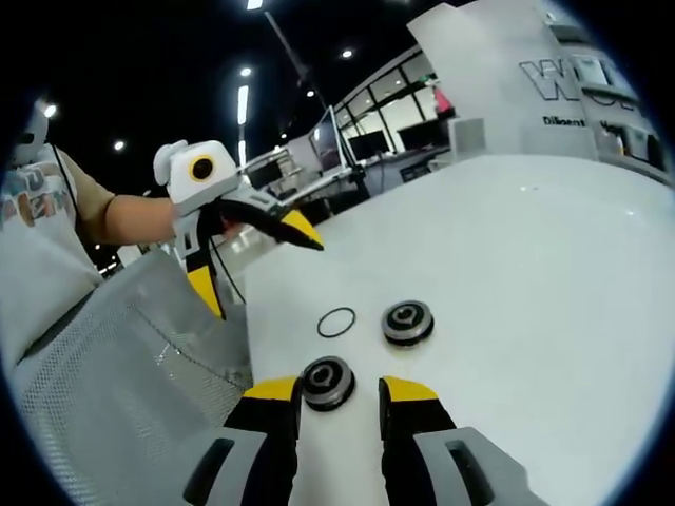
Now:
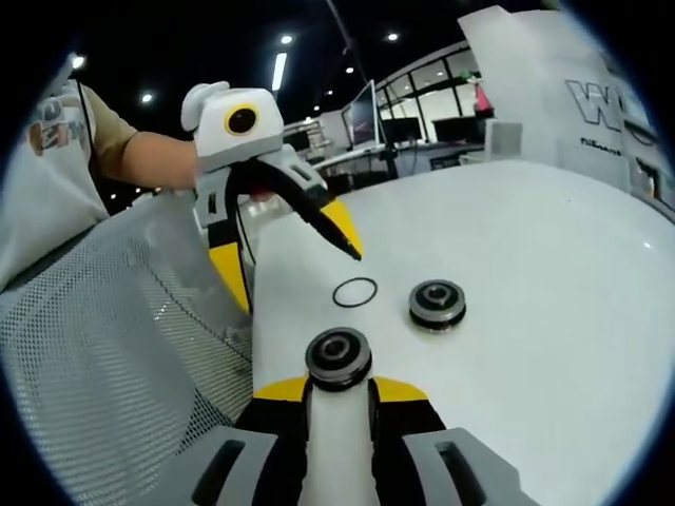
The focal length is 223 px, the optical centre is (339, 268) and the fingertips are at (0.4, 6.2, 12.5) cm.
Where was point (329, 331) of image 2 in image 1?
[316, 361]
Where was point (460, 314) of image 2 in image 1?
[428, 328]
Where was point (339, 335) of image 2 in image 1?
[324, 364]
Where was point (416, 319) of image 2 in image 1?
[390, 340]
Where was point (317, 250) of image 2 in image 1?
[301, 284]
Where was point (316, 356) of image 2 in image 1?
[307, 384]
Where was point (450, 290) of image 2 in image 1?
[416, 309]
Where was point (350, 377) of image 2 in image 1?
[337, 397]
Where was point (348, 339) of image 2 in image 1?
[332, 367]
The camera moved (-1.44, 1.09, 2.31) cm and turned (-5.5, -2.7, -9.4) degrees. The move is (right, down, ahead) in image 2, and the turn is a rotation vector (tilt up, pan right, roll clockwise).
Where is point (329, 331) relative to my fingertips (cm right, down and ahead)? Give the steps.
Match in image 1: (316, 361)
Lens distortion: too large to triangulate
Depth by eye ≈ 14.9 cm
Right of the camera = (x - centre x) · depth / focal length = (329 - 339) · 14.9 / 223 = -0.7 cm
Down from the camera = (y - centre y) · depth / focal length = (331 - 268) · 14.9 / 223 = 4.2 cm
Offset = (right, down, depth) - fingertips = (-0.7, 4.2, 14.9) - (0.4, 6.2, 12.5) = (-1.1, -2.0, 2.4) cm
Is that point where the fingertips would close? no
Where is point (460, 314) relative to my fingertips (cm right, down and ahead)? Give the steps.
Match in image 1: (428, 328)
Lens distortion: too large to triangulate
Depth by eye ≈ 13.5 cm
Right of the camera ≈ 8.3 cm
Down from the camera ≈ 3.1 cm
Offset = (right, down, depth) - fingertips = (8.3, 3.1, 13.5) - (0.4, 6.2, 12.5) = (7.9, -3.1, 1.0) cm
Is that point where the fingertips would close? no
